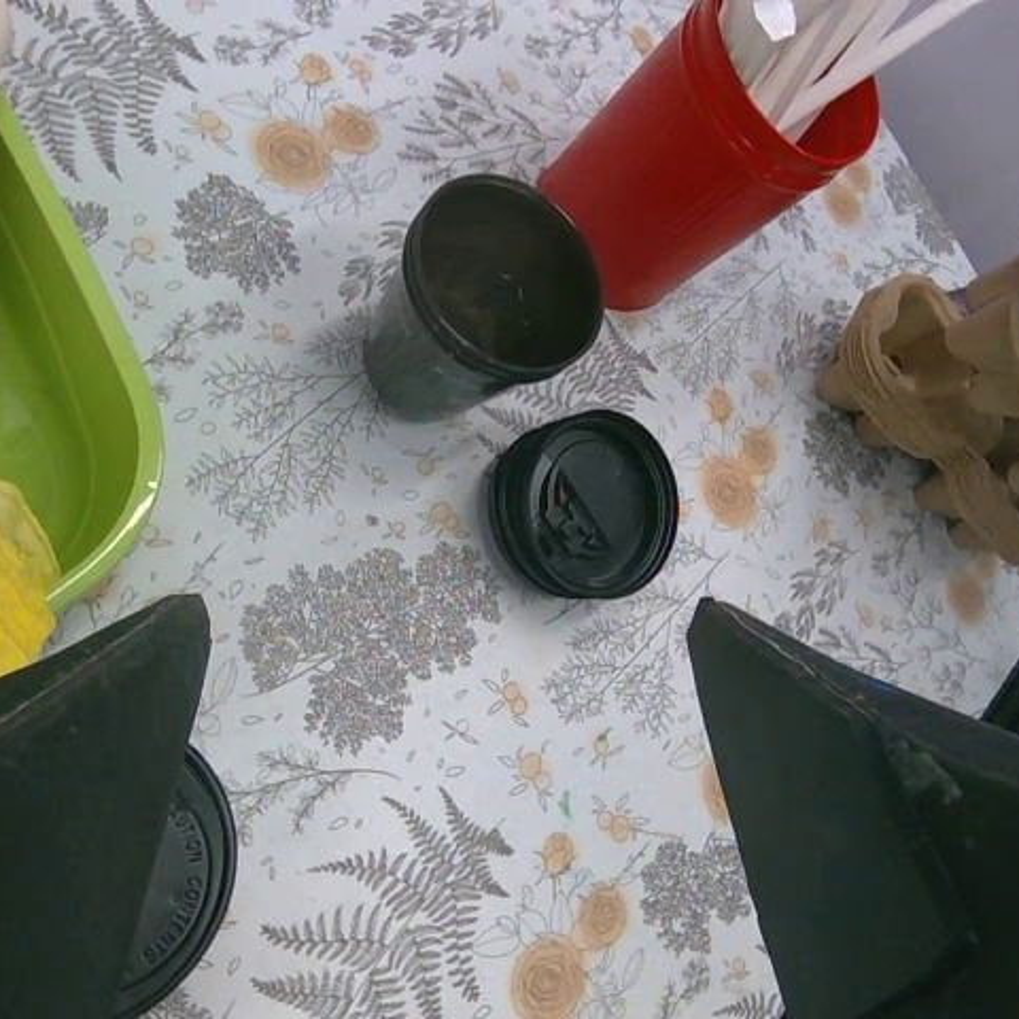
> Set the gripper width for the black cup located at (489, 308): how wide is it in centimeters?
About 10.1 cm.
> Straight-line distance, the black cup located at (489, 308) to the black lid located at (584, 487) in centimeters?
About 10.0 cm.
